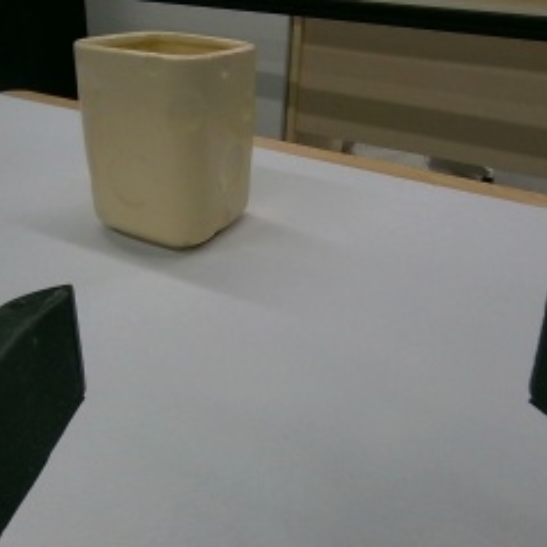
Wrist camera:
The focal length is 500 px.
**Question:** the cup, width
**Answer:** 9.6 cm.

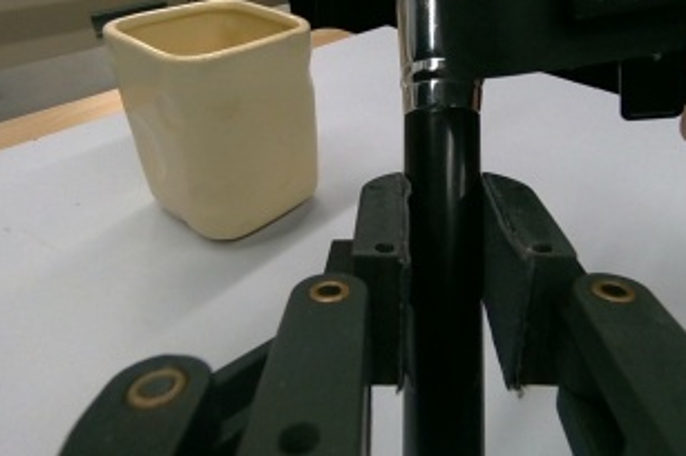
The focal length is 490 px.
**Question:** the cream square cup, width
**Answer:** 9.5 cm.

